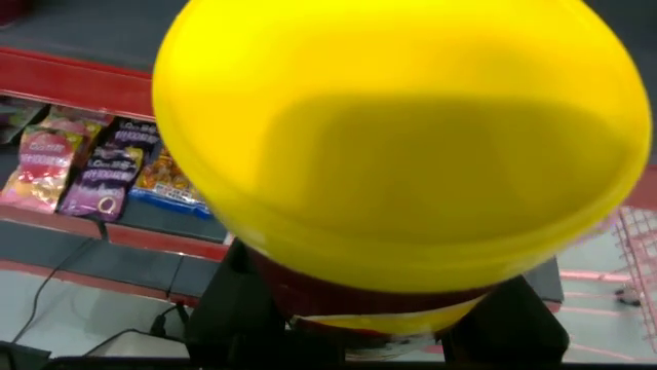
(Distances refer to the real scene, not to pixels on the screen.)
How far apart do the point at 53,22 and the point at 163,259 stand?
2.672 feet

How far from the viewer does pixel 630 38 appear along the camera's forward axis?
33.3cm

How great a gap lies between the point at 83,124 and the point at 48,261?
1.671 ft

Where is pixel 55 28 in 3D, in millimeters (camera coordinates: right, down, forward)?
(-229, -135, 285)

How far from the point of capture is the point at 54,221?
0.651m

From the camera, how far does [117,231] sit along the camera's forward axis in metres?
0.638

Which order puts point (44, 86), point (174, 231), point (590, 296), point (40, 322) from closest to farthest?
point (44, 86)
point (174, 231)
point (40, 322)
point (590, 296)

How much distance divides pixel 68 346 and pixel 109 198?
0.591 m

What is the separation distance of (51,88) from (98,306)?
0.909 metres

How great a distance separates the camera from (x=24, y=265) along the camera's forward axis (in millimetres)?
957

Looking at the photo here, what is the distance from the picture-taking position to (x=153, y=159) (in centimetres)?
66.4

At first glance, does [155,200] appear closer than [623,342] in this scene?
Yes

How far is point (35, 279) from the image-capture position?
988 mm

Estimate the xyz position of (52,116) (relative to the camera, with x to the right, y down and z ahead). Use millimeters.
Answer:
(-576, -150, 711)

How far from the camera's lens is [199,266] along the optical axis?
98.3 centimetres

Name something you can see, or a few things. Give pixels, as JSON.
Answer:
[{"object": "held can", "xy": [400, 144]}]

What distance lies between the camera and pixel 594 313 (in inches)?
42.78

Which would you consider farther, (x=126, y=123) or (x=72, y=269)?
(x=72, y=269)
